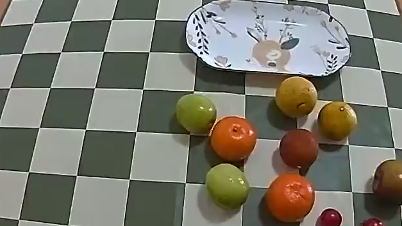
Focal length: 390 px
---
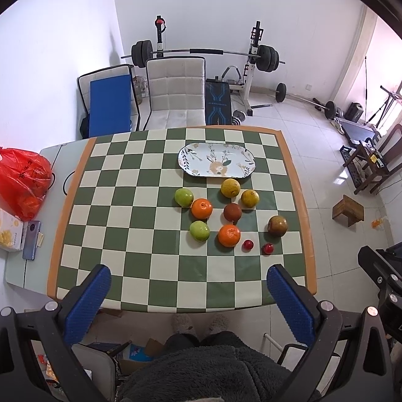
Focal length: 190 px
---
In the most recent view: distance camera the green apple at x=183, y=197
Approximately 56.3 cm
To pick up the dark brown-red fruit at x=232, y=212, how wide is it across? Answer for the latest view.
Approximately 5.5 cm
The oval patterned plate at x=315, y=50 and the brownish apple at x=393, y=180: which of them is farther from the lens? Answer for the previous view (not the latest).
The oval patterned plate
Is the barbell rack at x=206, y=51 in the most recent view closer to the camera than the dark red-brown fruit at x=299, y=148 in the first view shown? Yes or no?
No
